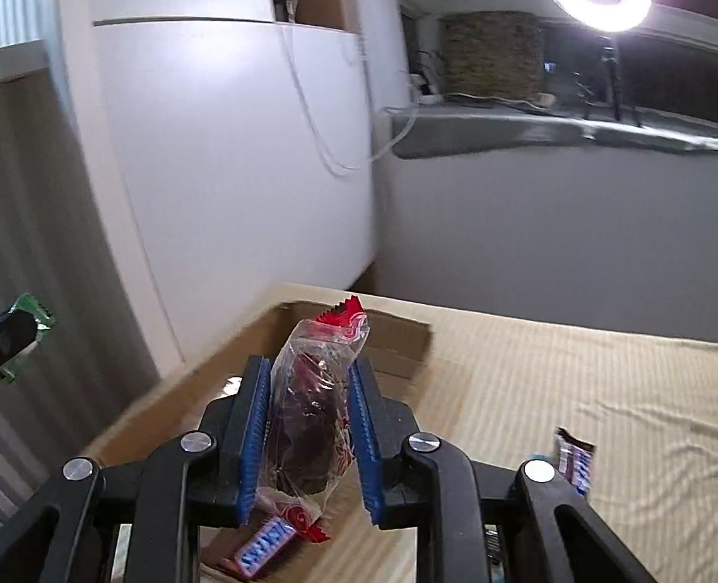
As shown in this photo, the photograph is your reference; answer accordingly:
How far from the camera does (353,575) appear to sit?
7.80 inches

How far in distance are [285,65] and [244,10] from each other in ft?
0.378

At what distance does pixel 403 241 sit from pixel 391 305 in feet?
1.476

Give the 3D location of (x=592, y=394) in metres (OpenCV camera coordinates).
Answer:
(0.221, 0.097, 0.309)

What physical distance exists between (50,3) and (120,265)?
0.266 m

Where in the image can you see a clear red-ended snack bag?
(314, 406)

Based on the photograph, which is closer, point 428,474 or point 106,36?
point 428,474

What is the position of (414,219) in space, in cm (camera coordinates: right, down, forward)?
(12.8, -16.1, 86.4)

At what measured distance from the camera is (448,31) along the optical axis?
1161 millimetres

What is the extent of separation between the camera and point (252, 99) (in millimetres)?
457

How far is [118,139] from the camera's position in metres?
0.291

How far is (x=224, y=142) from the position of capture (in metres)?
0.425

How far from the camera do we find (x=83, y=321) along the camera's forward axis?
1.304ft

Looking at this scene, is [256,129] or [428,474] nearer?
[428,474]

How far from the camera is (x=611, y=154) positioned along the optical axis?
0.607 meters

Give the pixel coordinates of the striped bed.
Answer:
(648, 438)

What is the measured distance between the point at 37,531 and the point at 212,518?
3.7 cm

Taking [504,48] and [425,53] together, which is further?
[425,53]

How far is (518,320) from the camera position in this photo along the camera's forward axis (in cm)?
42.2
